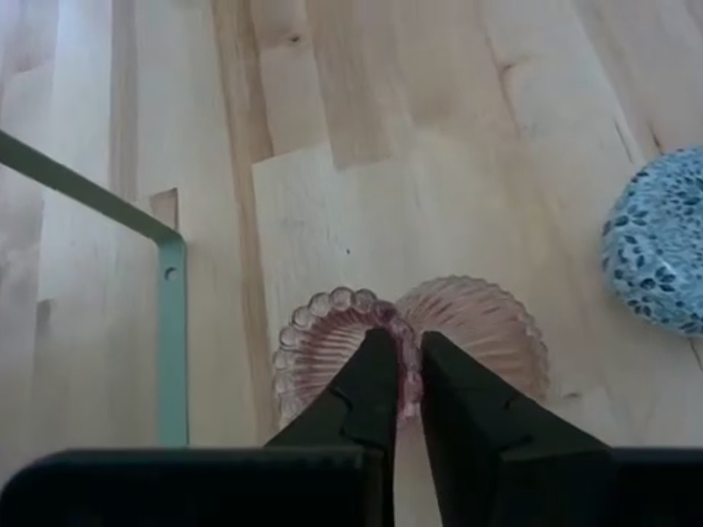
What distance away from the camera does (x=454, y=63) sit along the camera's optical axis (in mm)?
238

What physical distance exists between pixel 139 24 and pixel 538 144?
25.8 cm

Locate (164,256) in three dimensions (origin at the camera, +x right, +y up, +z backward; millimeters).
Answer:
(-95, 3, -245)

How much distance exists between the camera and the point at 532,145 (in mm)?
215

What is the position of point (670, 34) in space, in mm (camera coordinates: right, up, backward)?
(148, 106, -214)

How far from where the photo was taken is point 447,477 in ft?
0.256

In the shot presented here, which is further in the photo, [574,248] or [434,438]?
[574,248]

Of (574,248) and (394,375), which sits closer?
(394,375)

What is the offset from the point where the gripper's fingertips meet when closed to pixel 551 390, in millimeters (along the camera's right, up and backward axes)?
(65, -30, -73)

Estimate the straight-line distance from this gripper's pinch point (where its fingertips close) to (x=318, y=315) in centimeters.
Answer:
2.9

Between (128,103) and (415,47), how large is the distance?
17.2 centimetres

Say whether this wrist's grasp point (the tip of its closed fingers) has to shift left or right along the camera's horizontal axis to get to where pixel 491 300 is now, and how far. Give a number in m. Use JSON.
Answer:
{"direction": "right", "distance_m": 0.034}

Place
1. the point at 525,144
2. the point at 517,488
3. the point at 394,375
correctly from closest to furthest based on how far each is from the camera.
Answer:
the point at 517,488, the point at 394,375, the point at 525,144

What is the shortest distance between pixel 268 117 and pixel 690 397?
23.0 cm

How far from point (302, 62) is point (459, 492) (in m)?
0.245

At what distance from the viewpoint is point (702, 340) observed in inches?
6.86

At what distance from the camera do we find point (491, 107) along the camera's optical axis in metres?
0.226

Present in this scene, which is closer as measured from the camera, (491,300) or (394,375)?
(394,375)

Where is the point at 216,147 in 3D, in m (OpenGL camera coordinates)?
(-0.073, 0.063, -0.260)

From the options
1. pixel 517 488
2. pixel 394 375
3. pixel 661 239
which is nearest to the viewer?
pixel 517 488

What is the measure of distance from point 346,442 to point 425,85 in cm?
21.5

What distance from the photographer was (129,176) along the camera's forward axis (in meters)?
0.268

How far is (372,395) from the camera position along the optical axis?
0.238 ft

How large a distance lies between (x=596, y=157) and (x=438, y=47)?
98mm

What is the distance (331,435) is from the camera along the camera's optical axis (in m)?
0.061

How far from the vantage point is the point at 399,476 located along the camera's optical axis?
18.7 centimetres

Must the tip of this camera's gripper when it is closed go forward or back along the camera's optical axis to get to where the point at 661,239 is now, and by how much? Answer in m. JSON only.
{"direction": "forward", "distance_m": 0.041}
